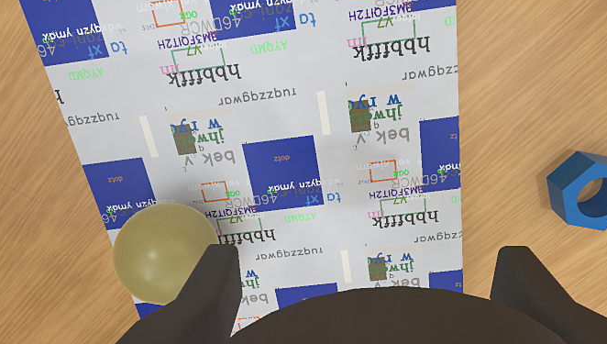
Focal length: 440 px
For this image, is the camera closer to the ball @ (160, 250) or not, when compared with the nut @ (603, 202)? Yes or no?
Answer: yes
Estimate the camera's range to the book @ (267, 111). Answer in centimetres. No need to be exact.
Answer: About 18 cm from the camera.
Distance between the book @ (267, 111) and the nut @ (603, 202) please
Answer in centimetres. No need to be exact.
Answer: Approximately 17 cm.
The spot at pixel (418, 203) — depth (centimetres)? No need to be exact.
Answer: About 20 cm from the camera.
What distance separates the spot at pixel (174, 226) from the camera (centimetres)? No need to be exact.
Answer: It's 17 cm away.
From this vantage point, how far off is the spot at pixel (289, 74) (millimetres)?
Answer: 179 mm, roughly.
